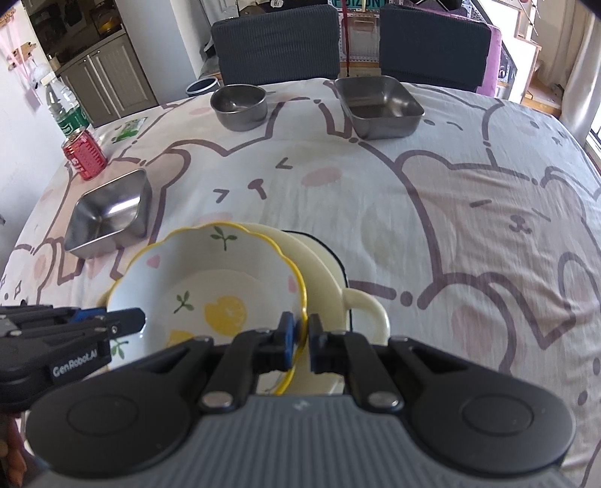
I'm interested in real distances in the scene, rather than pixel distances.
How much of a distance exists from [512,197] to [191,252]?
373 mm

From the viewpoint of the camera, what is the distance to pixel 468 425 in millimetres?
42

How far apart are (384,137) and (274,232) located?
0.247m

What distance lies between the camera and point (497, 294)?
0.740 feet

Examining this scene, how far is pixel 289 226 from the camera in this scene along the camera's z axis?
293mm

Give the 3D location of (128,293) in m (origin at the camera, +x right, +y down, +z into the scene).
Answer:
(-0.123, 0.028, 0.171)

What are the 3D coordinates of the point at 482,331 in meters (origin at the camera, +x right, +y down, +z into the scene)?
(0.168, 0.071, 0.211)

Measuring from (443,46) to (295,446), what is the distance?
1025 millimetres

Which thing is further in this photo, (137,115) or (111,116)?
(111,116)

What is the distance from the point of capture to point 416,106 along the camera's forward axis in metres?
0.327

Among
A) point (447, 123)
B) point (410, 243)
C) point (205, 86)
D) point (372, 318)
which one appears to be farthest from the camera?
point (205, 86)

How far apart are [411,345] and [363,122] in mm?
309

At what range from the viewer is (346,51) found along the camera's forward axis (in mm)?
1506

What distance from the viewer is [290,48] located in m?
0.685

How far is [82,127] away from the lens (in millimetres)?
359

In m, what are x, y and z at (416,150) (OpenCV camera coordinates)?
(0.157, -0.141, 0.336)

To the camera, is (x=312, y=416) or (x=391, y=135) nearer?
(x=312, y=416)

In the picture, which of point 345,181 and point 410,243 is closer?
point 410,243

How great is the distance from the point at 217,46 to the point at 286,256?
2.738ft

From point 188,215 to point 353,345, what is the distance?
29.0cm

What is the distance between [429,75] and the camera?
0.738 metres

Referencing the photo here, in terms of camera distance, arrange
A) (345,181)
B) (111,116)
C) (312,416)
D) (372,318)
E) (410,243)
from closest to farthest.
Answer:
(312,416)
(372,318)
(410,243)
(345,181)
(111,116)

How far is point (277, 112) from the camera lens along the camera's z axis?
16.25 inches
